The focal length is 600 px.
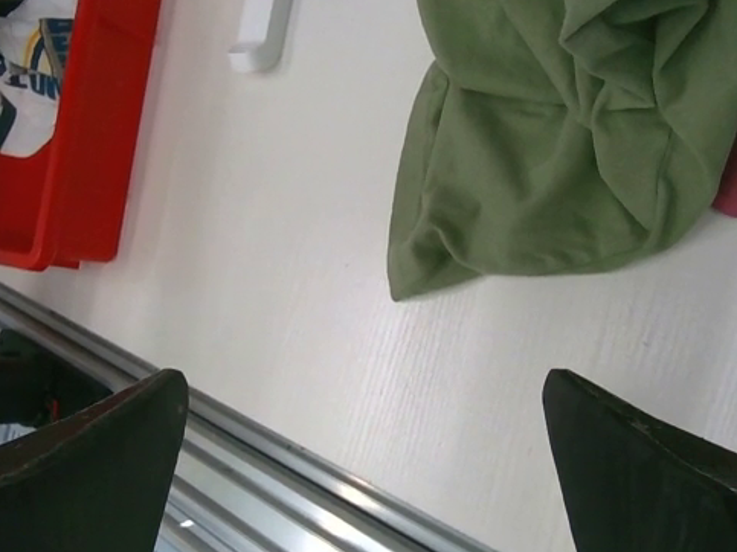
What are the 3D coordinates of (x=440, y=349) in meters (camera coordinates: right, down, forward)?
(0.043, 0.044, 0.355)

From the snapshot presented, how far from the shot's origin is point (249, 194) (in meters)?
0.465

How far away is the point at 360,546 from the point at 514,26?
316 mm

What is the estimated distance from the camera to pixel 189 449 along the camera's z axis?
1.525 ft

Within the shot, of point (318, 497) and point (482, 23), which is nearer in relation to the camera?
point (482, 23)

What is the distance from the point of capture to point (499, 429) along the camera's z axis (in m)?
0.327

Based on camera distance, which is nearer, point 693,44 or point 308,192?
point 693,44

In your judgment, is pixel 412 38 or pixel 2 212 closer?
pixel 412 38

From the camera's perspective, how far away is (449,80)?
35.8 cm

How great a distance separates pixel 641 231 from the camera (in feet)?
0.959

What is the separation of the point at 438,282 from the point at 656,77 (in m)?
0.156

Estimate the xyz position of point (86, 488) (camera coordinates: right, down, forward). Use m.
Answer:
(-0.045, 0.034, 0.095)

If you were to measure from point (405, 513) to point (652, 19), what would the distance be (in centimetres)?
28.7

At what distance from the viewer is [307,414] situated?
405 millimetres

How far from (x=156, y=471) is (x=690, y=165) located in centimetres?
24.5

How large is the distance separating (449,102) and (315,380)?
19.9 centimetres

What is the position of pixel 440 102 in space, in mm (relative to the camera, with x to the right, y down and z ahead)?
(44, -105, 366)

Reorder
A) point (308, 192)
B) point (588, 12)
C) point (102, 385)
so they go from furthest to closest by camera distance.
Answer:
point (102, 385), point (308, 192), point (588, 12)

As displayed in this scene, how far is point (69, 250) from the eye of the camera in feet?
1.661

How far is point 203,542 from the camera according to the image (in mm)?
441

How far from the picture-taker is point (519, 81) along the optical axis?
321 millimetres

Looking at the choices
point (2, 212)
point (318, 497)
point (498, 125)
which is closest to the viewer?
point (498, 125)

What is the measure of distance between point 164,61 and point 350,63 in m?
0.216
